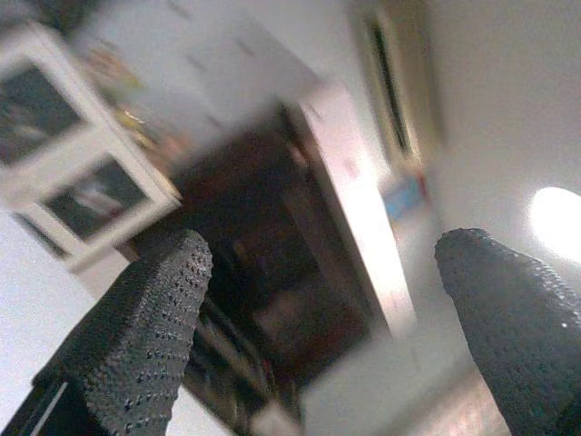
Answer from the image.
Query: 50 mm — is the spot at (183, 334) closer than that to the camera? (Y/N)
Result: N.
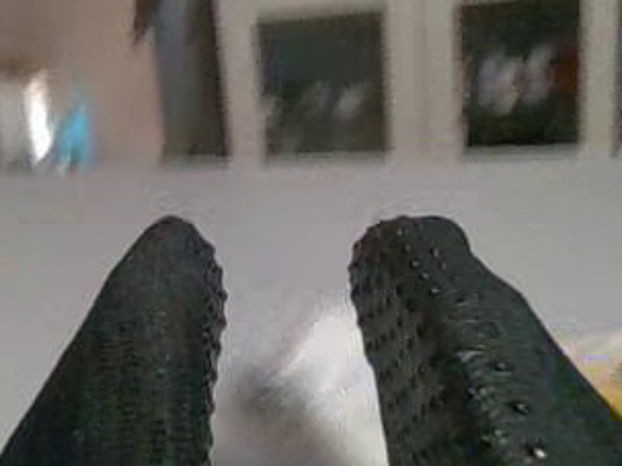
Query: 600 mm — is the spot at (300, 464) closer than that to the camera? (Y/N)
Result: Y.
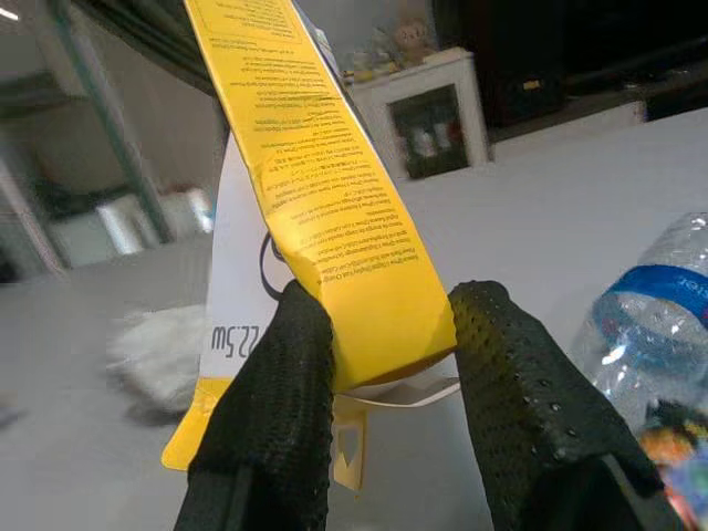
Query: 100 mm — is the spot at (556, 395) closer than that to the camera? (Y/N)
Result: Y.
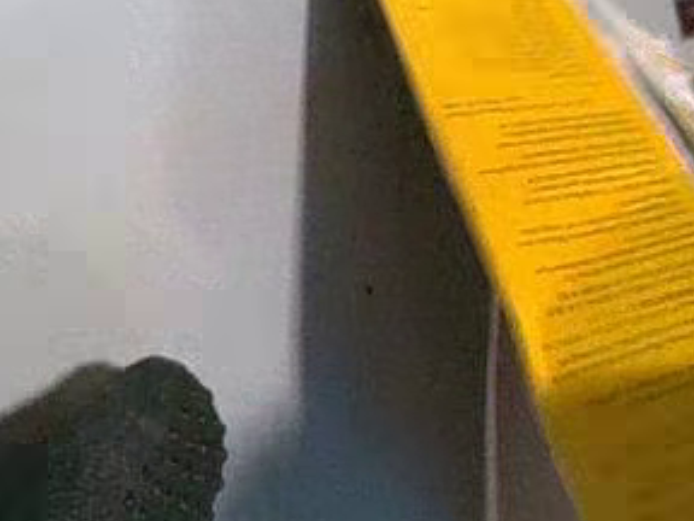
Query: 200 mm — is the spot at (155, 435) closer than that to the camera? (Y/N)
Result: Y.
